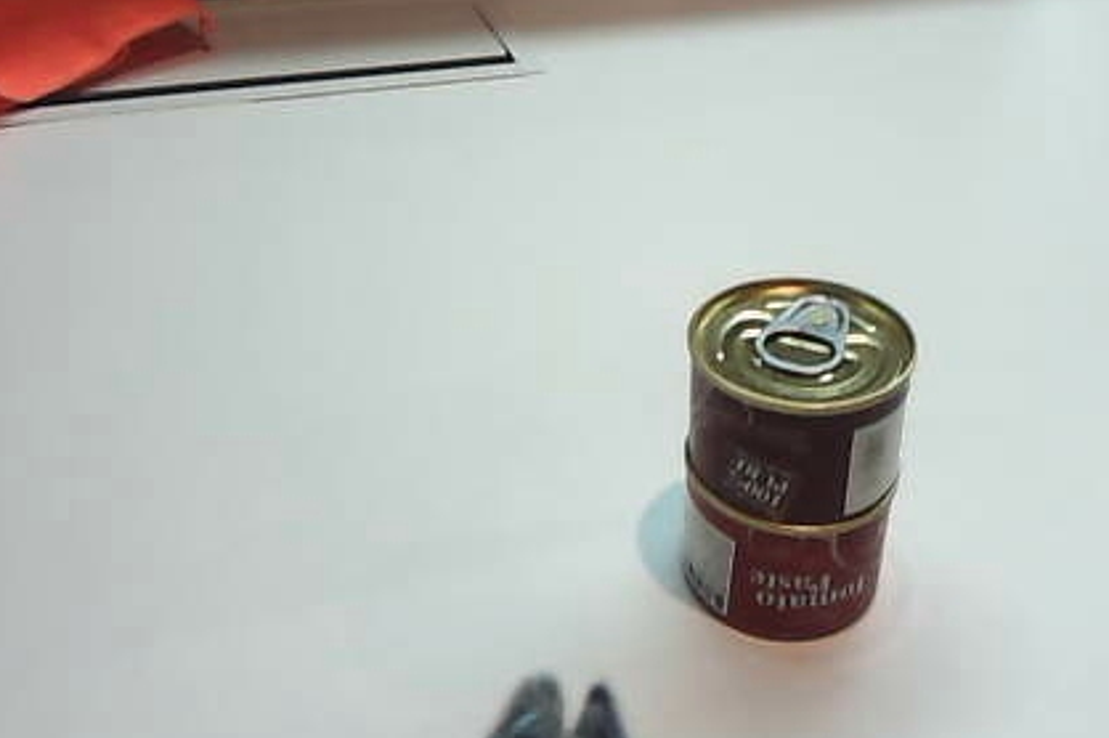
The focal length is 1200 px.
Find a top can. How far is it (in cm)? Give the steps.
Position in the image: (807, 349)
Opposite edges: (691, 347), (913, 347)
Span in the image = 913 - 691 = 222 px
Physical span ~ 5.3 cm
Depth = focal length * physical span / span in the image = 1200 * 5.3 / 222 = 28.6 cm
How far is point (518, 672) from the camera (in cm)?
28.6
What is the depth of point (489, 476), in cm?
34.6
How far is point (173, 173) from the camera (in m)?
0.497
